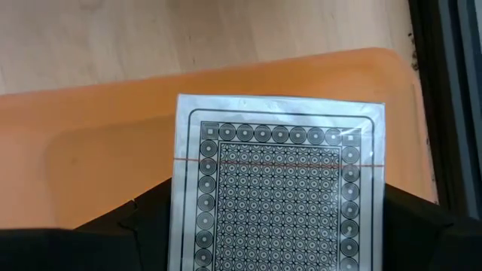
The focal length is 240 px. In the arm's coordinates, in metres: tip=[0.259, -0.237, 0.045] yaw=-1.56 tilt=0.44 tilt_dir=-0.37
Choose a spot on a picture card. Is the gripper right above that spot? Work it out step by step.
Picture card: at (279, 173)
Where the gripper would land: (265, 178)
Error right in the image: about -0.006 m, ignoring height (the point only appears right of the landing spot because of the viewpoint)
Error up in the image: about 0.006 m
Image right, in the arm's axes = (cos(yaw), sin(yaw)) = (cos(-1.56), sin(-1.56)) = (0.011, -1.000)
Image up, in the arm's axes = (-sin(yaw), cos(yaw)) = (1.000, 0.011)
Move = error right * image right + error up * image up = -0.006 * (0.011, -1.000) + 0.006 * (1.000, 0.011) = (0.006, 0.006) m
Target = tip + move = (0.259, -0.237) + (0.006, 0.006) = (0.265, -0.231) m
Distance to move = sqrt(0.006^2 + 0.006^2) = 0.008 m
Lined up (within 0.02 m)? 0.008 < 0.02, so yes
